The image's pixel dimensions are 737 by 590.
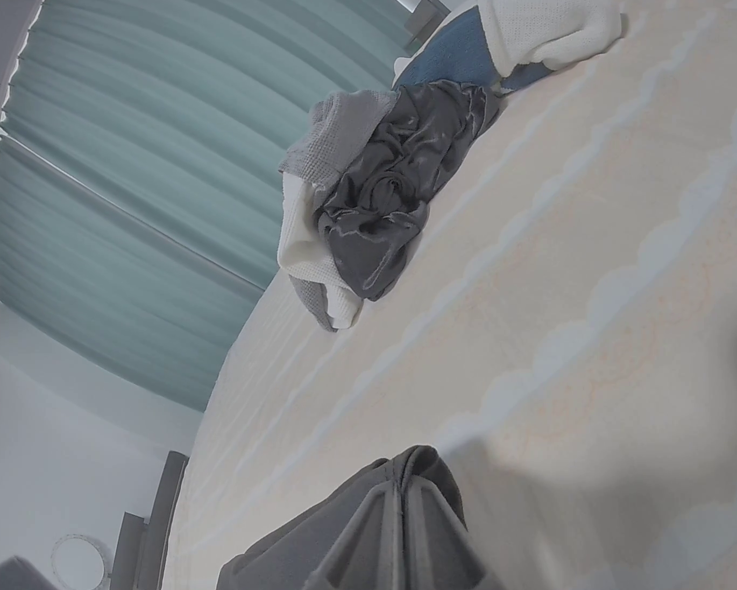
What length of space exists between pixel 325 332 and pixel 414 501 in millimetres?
251

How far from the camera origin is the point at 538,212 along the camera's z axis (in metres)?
0.136

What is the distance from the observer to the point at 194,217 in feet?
4.855

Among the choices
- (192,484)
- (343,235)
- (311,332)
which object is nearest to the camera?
(343,235)

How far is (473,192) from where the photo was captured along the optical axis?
0.206 m

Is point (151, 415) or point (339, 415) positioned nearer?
point (339, 415)

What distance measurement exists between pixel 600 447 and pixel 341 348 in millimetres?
214

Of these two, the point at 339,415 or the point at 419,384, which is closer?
the point at 419,384

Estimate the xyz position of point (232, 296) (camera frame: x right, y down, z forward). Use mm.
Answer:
(-895, -5, 1773)

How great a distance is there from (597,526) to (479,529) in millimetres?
42

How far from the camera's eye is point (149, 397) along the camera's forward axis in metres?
2.118

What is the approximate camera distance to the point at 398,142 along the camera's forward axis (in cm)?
26.1

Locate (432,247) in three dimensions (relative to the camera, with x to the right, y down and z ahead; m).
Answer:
(0.049, -0.037, 0.212)

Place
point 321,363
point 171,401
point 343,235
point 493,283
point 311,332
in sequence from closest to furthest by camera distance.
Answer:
point 493,283 → point 343,235 → point 321,363 → point 311,332 → point 171,401

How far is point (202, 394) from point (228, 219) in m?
1.649

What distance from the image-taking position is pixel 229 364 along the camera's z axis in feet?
3.716

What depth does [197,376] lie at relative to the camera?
83.59 inches

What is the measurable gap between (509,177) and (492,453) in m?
0.175

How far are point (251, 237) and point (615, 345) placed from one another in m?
1.733

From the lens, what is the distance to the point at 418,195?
0.266 m

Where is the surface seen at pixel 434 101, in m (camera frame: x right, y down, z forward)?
(0.062, -0.198, 0.254)

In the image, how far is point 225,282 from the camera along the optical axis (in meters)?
1.715

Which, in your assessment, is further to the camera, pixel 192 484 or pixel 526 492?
pixel 192 484
